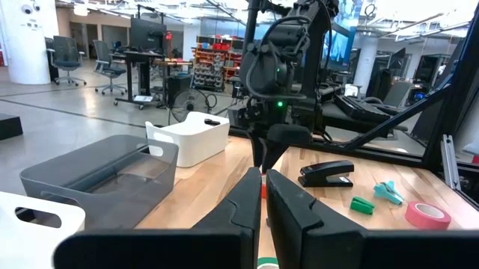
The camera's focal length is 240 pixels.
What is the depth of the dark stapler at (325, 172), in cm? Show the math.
True span ≈ 5.4 cm
Endpoints: (325, 162), (326, 186)
Span in pixels = √((326 − 325)² + (186 − 162)²) = 24 px
Distance = focal length × true span ÷ span in pixels = 240 × 5.4 ÷ 24 = 54.0 cm
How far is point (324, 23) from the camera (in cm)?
59.9
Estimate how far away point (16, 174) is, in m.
2.04
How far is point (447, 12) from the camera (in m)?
3.68
